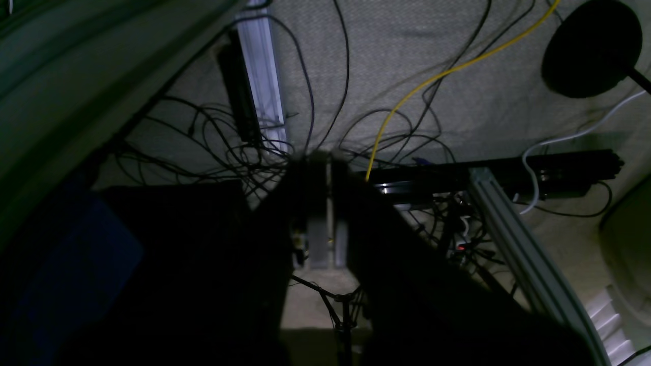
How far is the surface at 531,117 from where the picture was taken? 661 mm
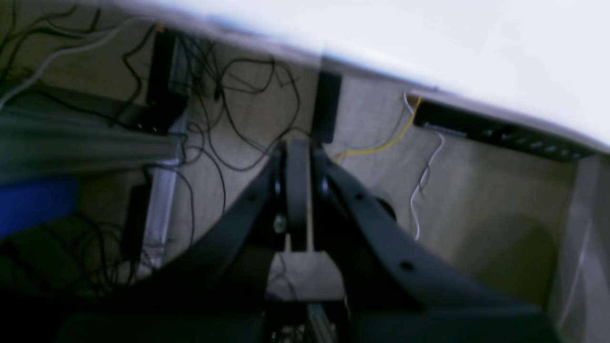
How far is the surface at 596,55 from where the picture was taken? 148 mm
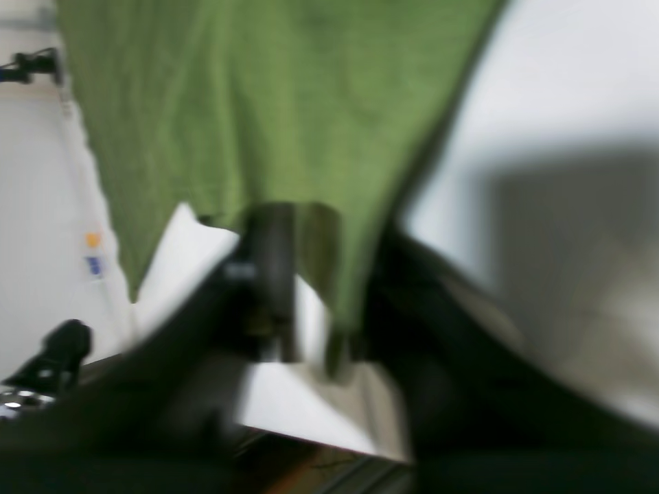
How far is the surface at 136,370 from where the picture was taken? 59 mm
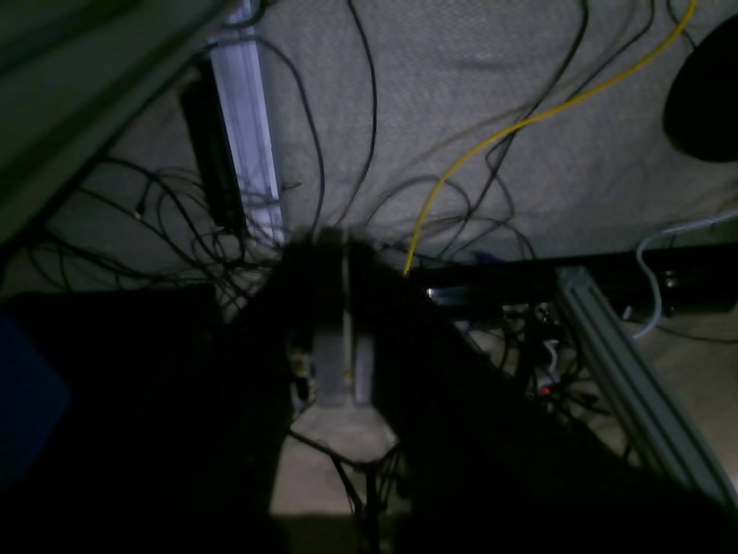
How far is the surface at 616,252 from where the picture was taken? 778 mm
